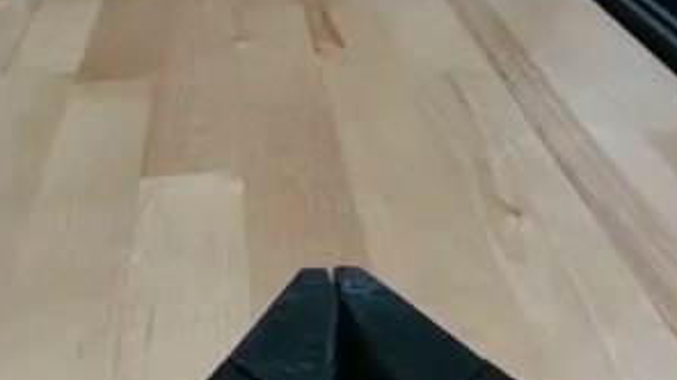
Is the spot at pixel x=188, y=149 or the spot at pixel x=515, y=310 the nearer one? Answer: The spot at pixel x=515, y=310.
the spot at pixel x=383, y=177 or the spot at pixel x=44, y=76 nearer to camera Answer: The spot at pixel x=383, y=177.
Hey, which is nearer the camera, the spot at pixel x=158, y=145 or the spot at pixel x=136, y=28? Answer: The spot at pixel x=158, y=145.
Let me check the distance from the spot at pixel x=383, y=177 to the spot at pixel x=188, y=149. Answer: Approx. 9.6 cm.
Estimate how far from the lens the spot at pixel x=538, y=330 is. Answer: Approx. 26.9 cm.
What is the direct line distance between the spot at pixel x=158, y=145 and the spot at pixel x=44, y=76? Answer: Approx. 11.5 cm.
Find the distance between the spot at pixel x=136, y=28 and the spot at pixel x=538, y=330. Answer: Approx. 33.2 cm.
